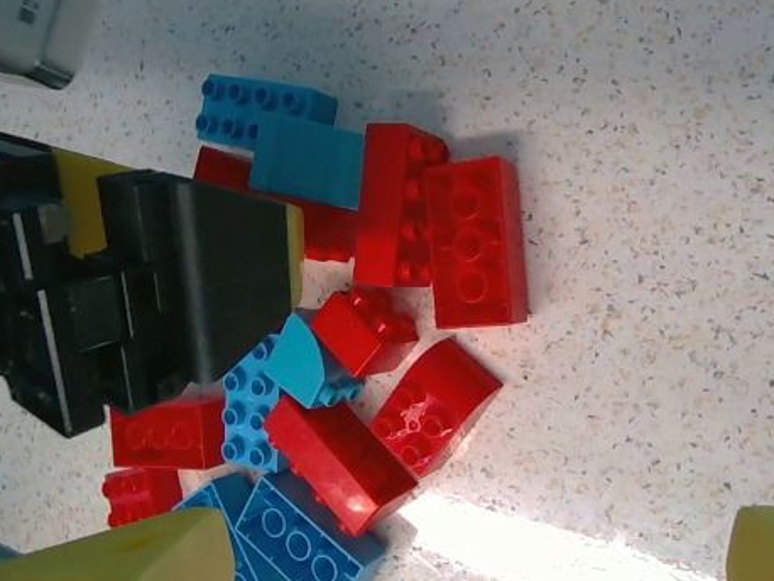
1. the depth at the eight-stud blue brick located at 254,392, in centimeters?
29.7 cm or so.
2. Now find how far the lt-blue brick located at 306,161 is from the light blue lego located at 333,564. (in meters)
Roughly 0.170 m.
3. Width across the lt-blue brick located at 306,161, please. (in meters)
0.043 m
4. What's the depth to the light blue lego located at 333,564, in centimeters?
Close to 28.2 cm.
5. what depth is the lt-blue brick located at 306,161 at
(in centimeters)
26.6 cm, roughly.
